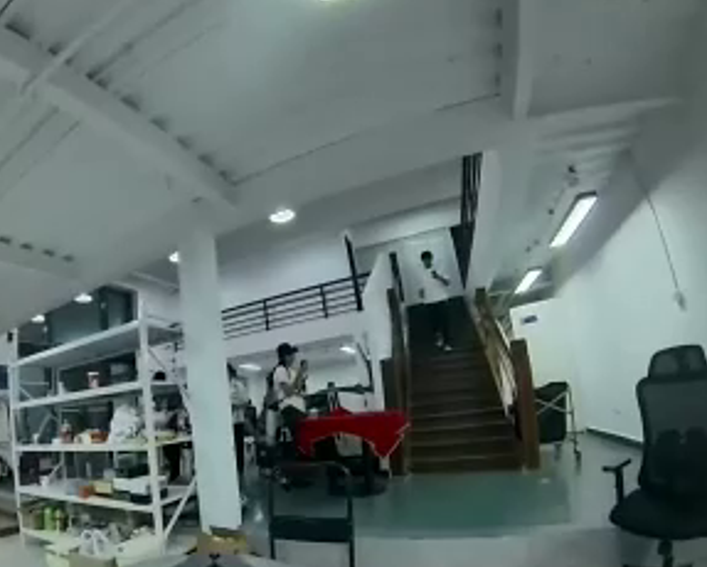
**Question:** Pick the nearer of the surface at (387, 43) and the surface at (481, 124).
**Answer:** surface at (387, 43)

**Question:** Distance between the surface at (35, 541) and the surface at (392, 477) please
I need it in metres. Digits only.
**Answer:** 3.90

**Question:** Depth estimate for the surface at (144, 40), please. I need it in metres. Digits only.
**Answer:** 1.51

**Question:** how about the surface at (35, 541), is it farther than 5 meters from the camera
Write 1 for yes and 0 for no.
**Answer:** 0

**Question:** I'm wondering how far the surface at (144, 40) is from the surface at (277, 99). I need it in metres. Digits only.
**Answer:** 0.84

